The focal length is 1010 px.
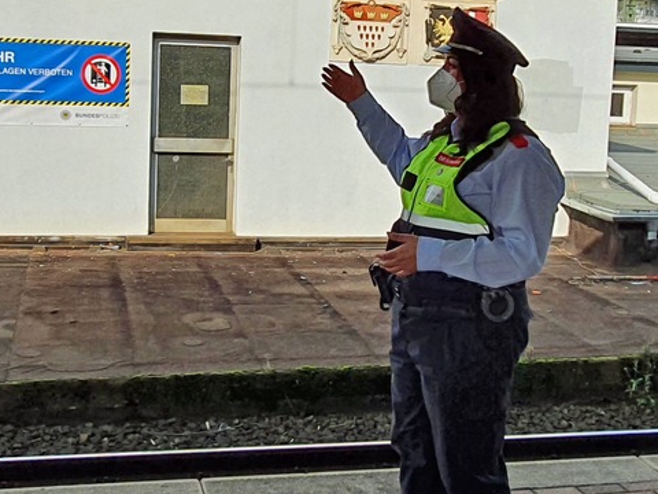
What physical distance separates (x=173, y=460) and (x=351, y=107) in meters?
2.26

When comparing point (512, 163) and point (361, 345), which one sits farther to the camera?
point (361, 345)

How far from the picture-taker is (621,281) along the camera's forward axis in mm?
11377

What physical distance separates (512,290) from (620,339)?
17.9ft

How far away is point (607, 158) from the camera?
44.2 ft

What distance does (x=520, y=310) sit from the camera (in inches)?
138

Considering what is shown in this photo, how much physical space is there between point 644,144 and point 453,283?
13819 mm

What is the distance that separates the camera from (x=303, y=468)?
5437 millimetres

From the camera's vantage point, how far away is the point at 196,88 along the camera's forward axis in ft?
40.6

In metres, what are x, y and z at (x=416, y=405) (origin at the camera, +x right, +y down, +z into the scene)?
(0.32, 0.56, 3.74)

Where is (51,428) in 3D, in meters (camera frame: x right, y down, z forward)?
(-1.62, 1.05, 6.10)

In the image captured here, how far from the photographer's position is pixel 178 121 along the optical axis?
12.4 meters

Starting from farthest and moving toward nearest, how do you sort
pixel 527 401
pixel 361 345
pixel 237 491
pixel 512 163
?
pixel 361 345 > pixel 527 401 > pixel 237 491 > pixel 512 163

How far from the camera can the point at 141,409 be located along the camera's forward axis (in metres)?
6.25

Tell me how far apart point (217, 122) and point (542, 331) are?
5391 millimetres

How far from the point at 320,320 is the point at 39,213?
15.6ft

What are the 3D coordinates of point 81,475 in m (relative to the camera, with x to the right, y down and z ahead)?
(-1.24, 1.13, 5.28)

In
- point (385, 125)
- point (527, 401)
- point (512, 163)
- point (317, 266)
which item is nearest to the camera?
point (512, 163)

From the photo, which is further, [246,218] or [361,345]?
[246,218]

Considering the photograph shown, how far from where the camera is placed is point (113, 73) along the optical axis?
11992mm

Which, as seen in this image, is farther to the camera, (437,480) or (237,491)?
(237,491)

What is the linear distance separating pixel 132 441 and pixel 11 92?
22.9 ft

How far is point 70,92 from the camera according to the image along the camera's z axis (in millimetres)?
11924
